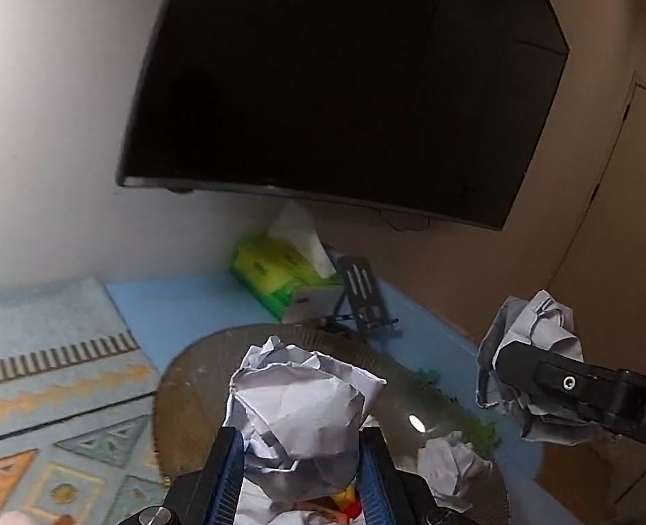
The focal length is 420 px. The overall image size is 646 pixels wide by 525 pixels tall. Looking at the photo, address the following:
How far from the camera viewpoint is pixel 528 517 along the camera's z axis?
1.062ft

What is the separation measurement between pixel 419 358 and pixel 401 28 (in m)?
0.388

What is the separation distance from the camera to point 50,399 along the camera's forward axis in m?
0.264

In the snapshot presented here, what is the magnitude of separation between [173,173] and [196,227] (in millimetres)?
176

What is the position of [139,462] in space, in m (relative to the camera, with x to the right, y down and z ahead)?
(-0.130, 0.138, 0.251)

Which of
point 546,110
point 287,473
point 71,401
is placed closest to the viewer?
point 287,473

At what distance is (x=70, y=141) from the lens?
0.333 metres

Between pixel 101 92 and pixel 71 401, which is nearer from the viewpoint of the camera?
pixel 71 401

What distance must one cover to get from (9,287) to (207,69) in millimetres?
286

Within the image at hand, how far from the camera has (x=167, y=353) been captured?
37.0 centimetres

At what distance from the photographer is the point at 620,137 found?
5.748ft

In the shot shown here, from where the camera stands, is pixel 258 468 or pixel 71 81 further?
pixel 71 81

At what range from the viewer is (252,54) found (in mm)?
319

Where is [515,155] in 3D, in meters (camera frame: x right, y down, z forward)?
(0.418, -0.246, 0.830)

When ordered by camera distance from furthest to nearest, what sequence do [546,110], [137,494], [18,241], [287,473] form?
[546,110]
[18,241]
[137,494]
[287,473]

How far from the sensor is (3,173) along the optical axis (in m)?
0.294

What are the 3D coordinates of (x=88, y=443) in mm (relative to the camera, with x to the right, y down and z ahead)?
(-168, 124, 245)

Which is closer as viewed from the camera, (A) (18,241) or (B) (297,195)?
(A) (18,241)

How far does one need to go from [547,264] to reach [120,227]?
2.113 metres

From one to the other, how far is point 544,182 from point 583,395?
1.411 m

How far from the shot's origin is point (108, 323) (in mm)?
371

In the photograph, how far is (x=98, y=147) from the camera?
35.8 cm

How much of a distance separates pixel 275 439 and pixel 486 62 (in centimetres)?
65.7
